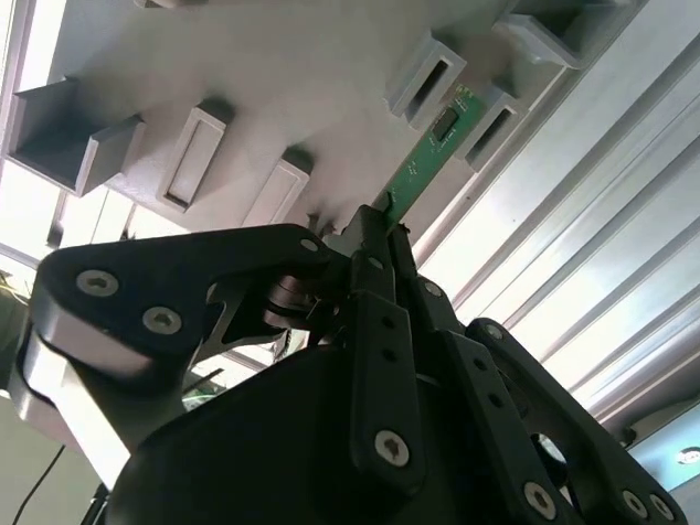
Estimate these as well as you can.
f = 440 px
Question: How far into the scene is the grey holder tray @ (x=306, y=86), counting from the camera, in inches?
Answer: 8.3 inches.

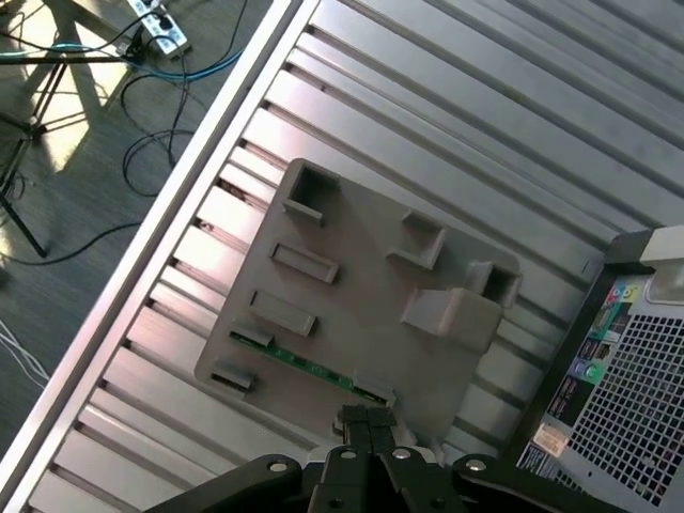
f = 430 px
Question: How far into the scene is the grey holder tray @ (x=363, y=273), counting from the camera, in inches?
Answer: 14.2 inches.

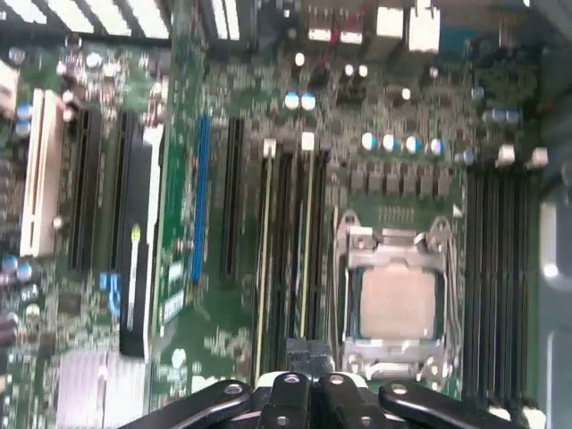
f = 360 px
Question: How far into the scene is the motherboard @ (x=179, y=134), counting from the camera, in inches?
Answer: 5.7 inches.

